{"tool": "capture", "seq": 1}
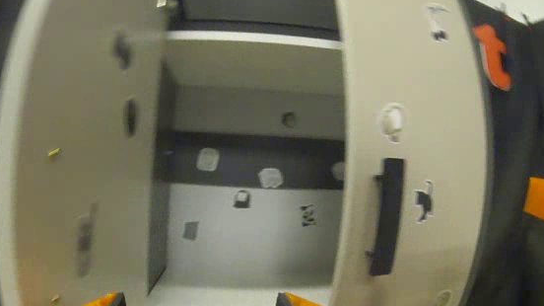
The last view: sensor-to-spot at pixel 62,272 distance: 0.139 meters
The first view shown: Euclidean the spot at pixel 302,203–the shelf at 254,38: 0.386 meters
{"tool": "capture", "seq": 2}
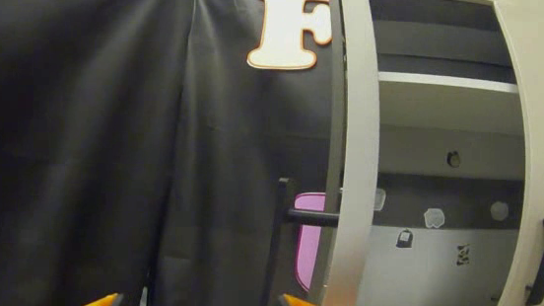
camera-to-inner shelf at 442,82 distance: 0.397 meters
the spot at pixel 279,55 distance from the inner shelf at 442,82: 0.469 meters
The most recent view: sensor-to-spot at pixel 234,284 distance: 0.737 meters
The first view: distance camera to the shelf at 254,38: 0.409 meters
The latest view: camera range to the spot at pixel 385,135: 0.637 meters
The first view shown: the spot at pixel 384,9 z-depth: 0.283 meters
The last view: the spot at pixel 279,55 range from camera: 0.772 meters
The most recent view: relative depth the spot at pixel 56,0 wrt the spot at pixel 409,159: -0.235 meters
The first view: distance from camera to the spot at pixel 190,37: 0.398 meters
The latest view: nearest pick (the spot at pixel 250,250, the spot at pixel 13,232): the spot at pixel 13,232
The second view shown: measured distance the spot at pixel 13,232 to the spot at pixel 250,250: 0.547 meters
